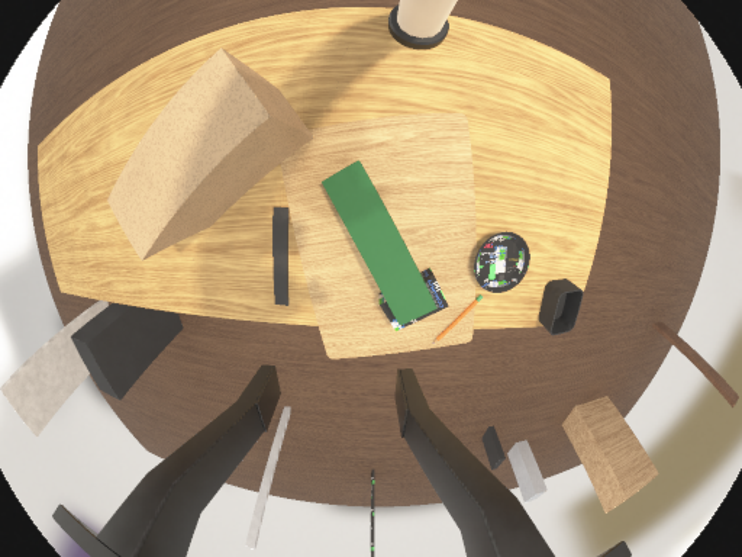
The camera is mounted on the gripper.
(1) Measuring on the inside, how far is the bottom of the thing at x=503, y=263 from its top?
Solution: 0.6 in.
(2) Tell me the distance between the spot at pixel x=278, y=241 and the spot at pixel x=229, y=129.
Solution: 8.9 in.
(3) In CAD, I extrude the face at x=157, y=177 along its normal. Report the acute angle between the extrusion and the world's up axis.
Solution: 0 degrees.
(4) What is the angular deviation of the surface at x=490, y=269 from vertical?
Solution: 89 degrees.
